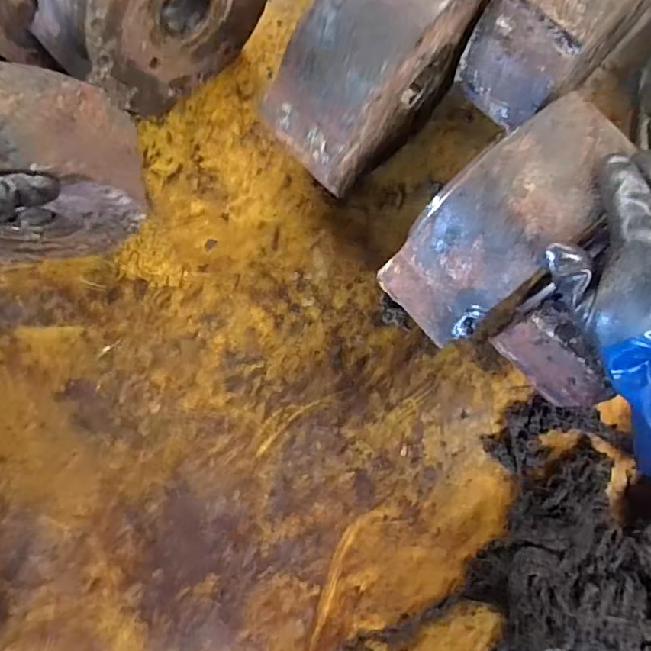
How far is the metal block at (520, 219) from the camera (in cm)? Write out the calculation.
Endpoints: (409, 315), (609, 120)
Physical size ~ 22.6 cm
Size in pixels = sqrt((609 - 409)**2 + (315 - 120)**2) = 279 px
Focal length ~ 540 px
Depth = focal length * physical size / size in pixels = 540 * 22.6 / 279 = 43.7 cm
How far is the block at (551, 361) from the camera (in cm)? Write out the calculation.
Endpoints: (528, 313), (588, 409)
Physical size ~ 9.7 cm
Size in pixels = sqrt((588 - 528)**2 + (409 - 313)**2) = 113 px
Depth = focal length * physical size / size in pixels = 540 * 9.7 / 113 = 46.4 cm
